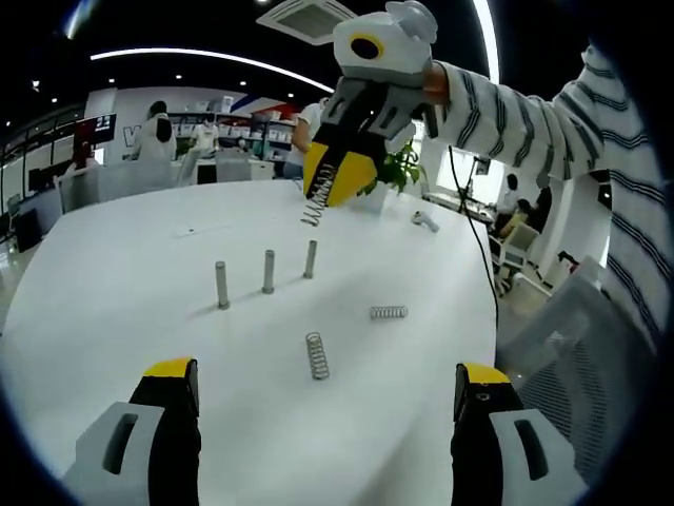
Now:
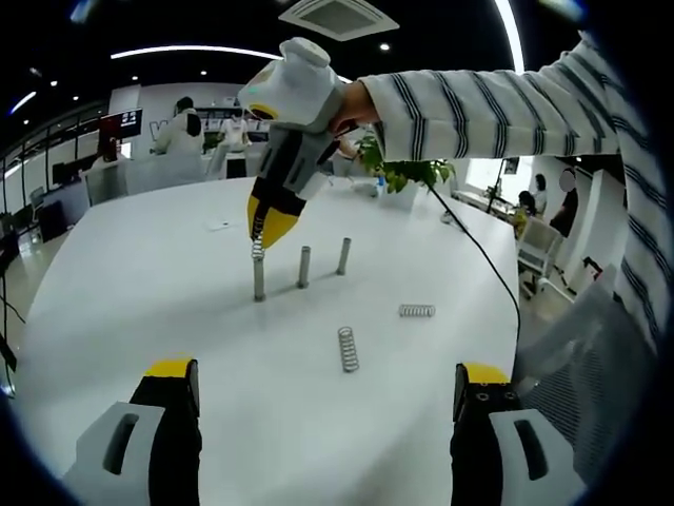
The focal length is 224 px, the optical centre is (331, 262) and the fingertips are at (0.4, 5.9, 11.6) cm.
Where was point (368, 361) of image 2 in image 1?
[338, 367]
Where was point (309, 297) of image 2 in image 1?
[275, 303]
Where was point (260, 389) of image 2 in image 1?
[228, 399]
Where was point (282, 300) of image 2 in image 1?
[248, 307]
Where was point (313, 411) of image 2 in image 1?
[284, 421]
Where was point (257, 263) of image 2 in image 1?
[219, 270]
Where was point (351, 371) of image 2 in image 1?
[321, 378]
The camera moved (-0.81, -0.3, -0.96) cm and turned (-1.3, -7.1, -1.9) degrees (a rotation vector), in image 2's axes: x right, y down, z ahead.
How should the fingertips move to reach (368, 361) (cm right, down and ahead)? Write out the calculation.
In image 1: (338, 367)
Lens distortion: small
Corrected for the turn = (338, 367) rotated by (1.3, 7.1, 1.9) degrees = (362, 363)
Disparity in x = 362 − 368 = -6 px, too small to triangulate
Depth by eye ≈ 21.3 cm
Right of the camera ≈ 3.7 cm
Down from the camera ≈ 10.2 cm
From the fingertips = (right, down, depth) − fingertips = (3.7, 10.2, 21.3) − (0.4, 5.9, 11.6) = (3.3, 4.3, 9.7) cm
Between the fingers? no
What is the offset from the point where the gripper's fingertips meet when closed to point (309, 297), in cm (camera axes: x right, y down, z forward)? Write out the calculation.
In image 1: (275, 303)
Lens distortion: small
Corrected for the turn = (275, 303) rotated by (1.3, 7.1, 1.9) degrees = (303, 296)
Disparity in x = 303 − 309 = -6 px, too small to triangulate
Depth by eye ≈ 29.2 cm
Right of the camera = (x − centre x) × depth ÷ focal length = (309 − 331) × 29.2 ÷ 224 = -2.9 cm
Down from the camera = (y − centre y) × depth ÷ focal length = (297 − 262) × 29.2 ÷ 224 = 4.6 cm
From the fingertips = (right, down, depth) − fingertips = (-2.9, 4.6, 29.2) − (0.4, 5.9, 11.6) = (-3.3, -1.3, 17.6) cm
Between the fingers? no
